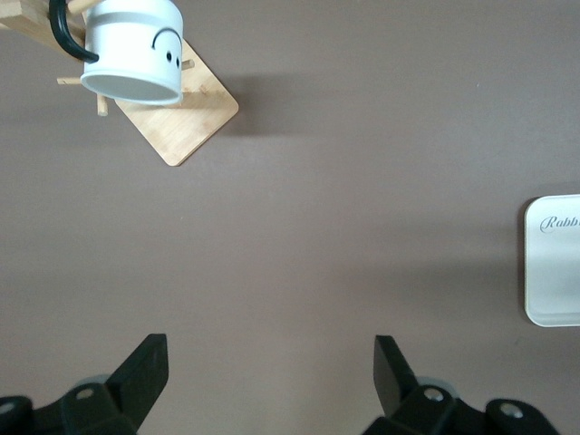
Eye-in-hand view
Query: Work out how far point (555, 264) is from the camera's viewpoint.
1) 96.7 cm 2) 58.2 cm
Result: 2
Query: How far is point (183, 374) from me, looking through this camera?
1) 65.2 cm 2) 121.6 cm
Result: 1
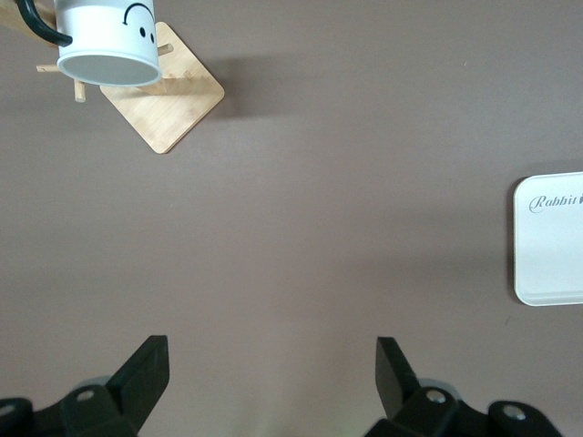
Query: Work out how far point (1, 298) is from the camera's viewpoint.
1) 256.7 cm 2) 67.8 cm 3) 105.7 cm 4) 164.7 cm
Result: 2
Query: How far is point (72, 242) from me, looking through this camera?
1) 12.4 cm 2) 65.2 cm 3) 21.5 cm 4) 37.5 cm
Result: 2
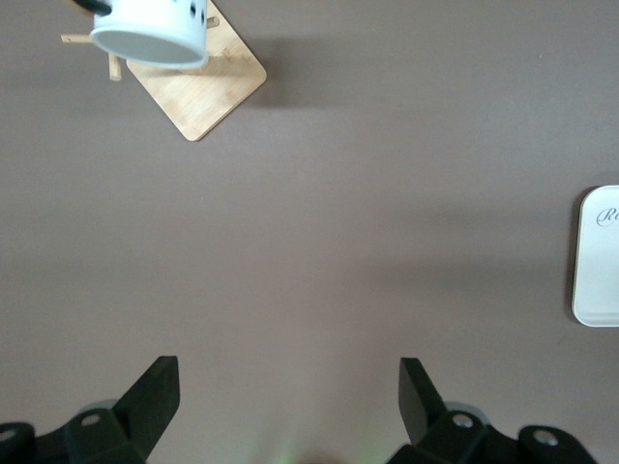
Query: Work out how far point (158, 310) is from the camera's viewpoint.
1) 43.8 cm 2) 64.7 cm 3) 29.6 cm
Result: 2
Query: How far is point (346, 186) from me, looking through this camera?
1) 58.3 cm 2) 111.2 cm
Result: 1
